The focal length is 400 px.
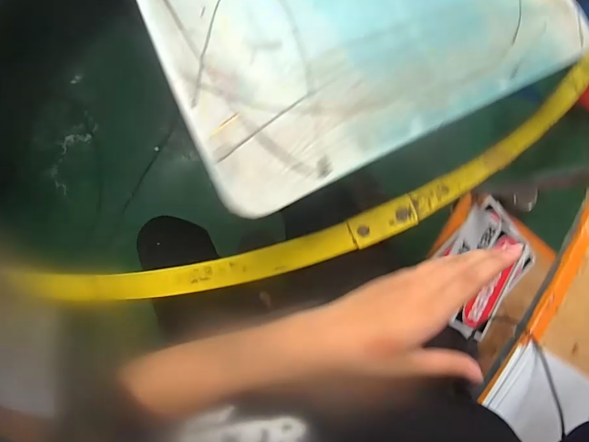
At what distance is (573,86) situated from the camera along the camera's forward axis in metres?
0.592

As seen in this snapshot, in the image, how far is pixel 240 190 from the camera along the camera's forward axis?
42.3cm

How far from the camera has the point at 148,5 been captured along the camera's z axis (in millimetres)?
424

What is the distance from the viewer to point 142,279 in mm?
575

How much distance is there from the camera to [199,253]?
2.959 feet

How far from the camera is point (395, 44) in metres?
0.429

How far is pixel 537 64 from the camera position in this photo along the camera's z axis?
1.418ft

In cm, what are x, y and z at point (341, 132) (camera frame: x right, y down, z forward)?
(5.1, -9.7, 42.7)

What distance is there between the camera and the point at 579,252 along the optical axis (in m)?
0.531

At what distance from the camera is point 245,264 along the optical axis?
570mm
